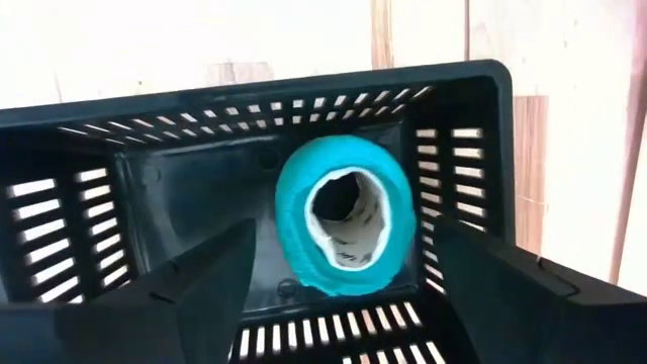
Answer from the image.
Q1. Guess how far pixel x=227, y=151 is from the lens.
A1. 14.4 cm.

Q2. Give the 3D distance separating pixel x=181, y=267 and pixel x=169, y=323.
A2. 1.6 cm.

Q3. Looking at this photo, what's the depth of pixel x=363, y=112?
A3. 13.0 cm.

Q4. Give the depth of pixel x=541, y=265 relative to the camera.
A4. 7.1 cm.

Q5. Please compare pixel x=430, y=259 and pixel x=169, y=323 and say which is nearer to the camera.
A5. Pixel x=169, y=323.

